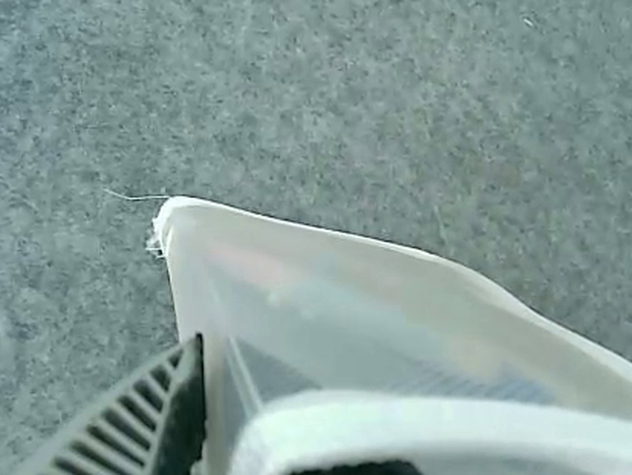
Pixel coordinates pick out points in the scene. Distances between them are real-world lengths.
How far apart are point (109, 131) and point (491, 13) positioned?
0.165m

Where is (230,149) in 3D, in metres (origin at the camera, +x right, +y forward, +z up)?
(-0.034, 0.273, 0.035)

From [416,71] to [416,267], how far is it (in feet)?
0.266

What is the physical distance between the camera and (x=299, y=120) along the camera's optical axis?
11.08 inches

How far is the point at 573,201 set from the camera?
0.984 ft

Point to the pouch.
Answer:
(403, 310)

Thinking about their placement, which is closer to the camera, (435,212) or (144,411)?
(144,411)

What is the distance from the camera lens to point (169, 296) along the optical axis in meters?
0.259

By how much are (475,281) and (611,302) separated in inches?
2.42

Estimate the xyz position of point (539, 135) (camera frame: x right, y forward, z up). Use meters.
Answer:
(0.093, 0.300, 0.042)

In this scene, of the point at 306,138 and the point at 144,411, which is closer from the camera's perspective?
the point at 144,411

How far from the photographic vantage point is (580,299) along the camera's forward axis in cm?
29.7

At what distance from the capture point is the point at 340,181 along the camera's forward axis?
281 mm

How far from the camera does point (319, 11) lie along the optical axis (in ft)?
0.944

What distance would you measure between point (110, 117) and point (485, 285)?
16.4 centimetres

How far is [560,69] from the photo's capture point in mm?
305

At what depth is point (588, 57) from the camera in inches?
12.13

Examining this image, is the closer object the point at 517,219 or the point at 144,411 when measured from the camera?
the point at 144,411
